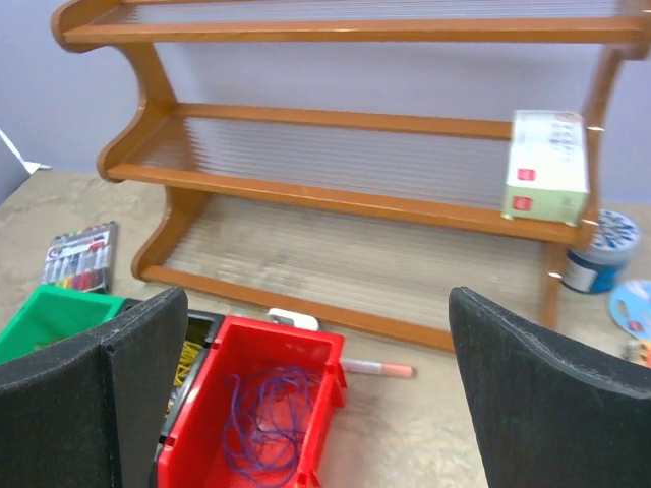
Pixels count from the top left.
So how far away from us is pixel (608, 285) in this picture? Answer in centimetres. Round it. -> The estimated depth of pixel (608, 285) from the camera is 46 centimetres.
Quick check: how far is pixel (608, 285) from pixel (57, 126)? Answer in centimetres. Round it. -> The distance from pixel (608, 285) to pixel (57, 126) is 84 centimetres.
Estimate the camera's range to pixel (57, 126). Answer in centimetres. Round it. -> Pixel (57, 126) lies at roughly 75 centimetres from the camera.
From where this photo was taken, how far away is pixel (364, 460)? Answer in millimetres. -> Seen from the camera, pixel (364, 460) lies at a depth of 396 millimetres.
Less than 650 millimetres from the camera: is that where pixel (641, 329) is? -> yep
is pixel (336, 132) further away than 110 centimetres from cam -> nope
